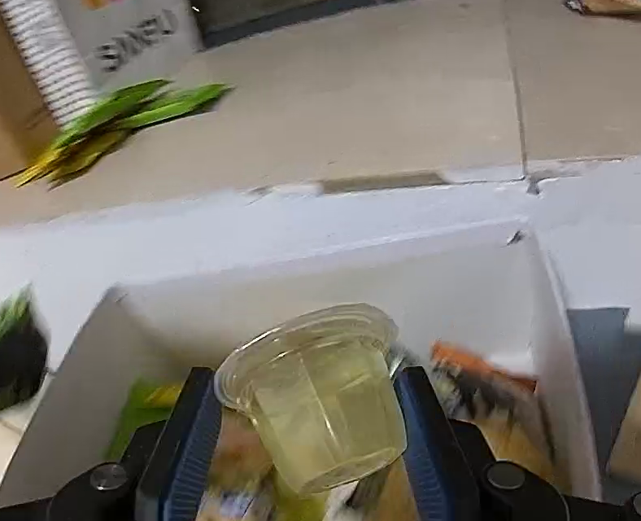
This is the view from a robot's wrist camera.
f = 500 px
Input: Tell me which of the white box at (329, 277) and point (120, 10) sits nearer to the lens.
Output: the white box at (329, 277)
Input: How much distance separates the camera from point (289, 258) in inches?
Output: approximately 12.0 in
Input: the depth at point (227, 281) in inches?
Output: approximately 12.5 in
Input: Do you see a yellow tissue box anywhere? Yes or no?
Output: no
